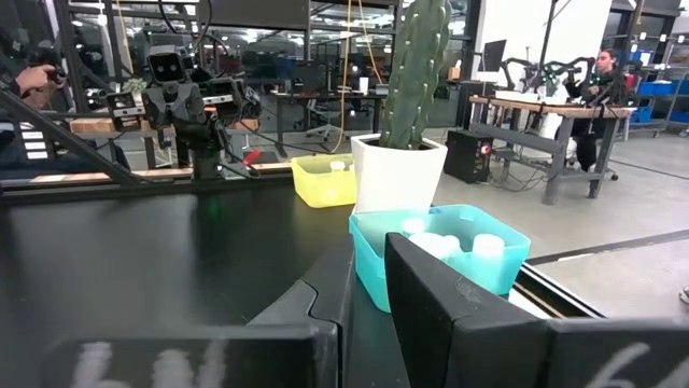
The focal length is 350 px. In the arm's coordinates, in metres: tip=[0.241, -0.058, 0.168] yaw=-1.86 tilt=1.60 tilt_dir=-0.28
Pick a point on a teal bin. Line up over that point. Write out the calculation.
Teal bin: at (463, 221)
Spot straight below the gripper: below the image
Offset right in the image ≈ 0.158 m
Offset up in the image ≈ 0.337 m
Image right, in the arm's axes = (cos(yaw), sin(yaw)) = (cos(-1.86), sin(-1.86)) = (-0.285, -0.958)
Image up, in the arm's axes = (-sin(yaw), cos(yaw)) = (0.958, -0.285)
Move = offset right × image right + offset up × image up = 0.158 × (-0.285, -0.958) + 0.337 × (0.958, -0.285) = (0.278, -0.247) m
New position = tip + move = (0.241, -0.058) + (0.278, -0.247) = (0.519, -0.305) m
Distance to move = √(0.278² + (-0.247)²) = 0.372 m
Already lined up (within 0.02 m)? 0.372 ≥ 0.02, so no
